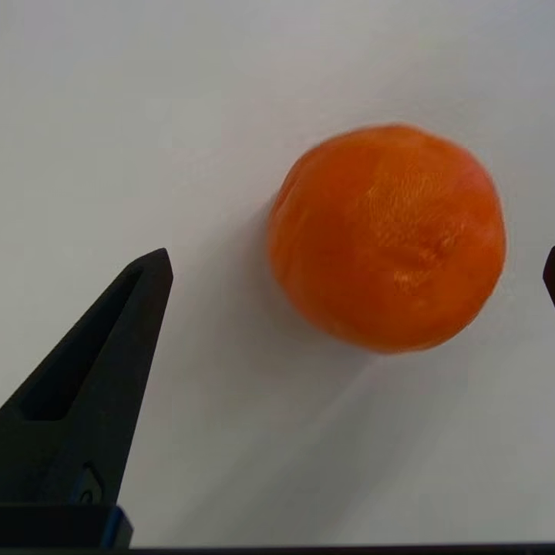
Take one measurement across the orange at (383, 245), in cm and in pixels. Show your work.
Actual size ≈ 6.4 cm
Edges: (341, 339), (434, 135)
Apparent size = √((434 − 341)² + (339 − 135)²) = 224 px
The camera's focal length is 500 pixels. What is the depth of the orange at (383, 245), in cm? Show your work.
Depth = focal length × actual size / apparent size = 500 × 6.4 / 224 = 14.3 cm
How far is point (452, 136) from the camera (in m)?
0.213
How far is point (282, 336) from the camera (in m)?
0.199
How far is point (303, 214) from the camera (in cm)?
13.9
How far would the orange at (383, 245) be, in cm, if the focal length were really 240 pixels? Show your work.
Depth = focal length × actual size / apparent size = 240 × 6.4 / 224 = 6.9 cm
